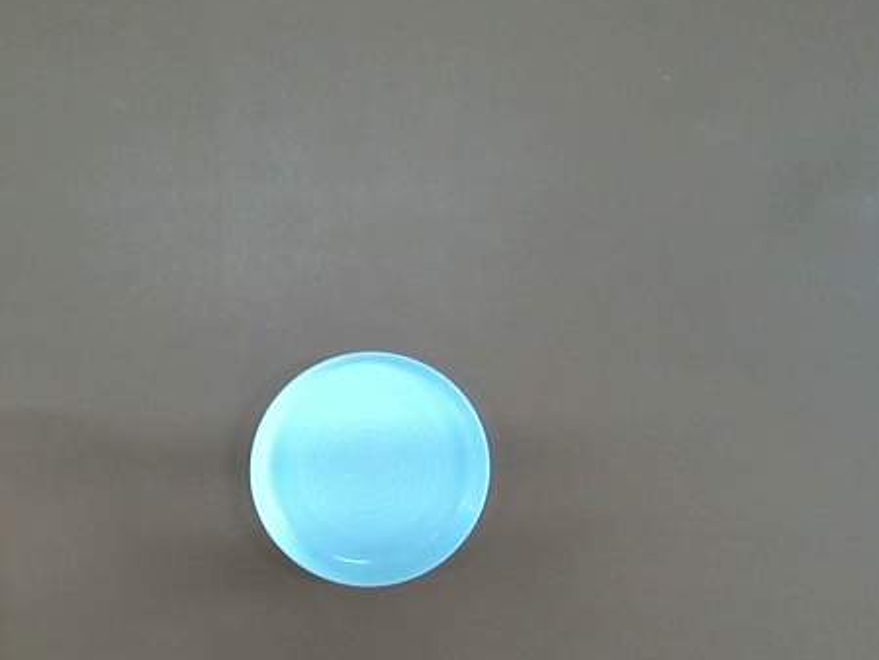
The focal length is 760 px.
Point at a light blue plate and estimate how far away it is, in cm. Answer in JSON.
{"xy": [370, 453], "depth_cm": 59.6}
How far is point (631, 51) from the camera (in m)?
0.552
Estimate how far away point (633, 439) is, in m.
0.601
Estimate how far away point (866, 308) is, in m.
0.588
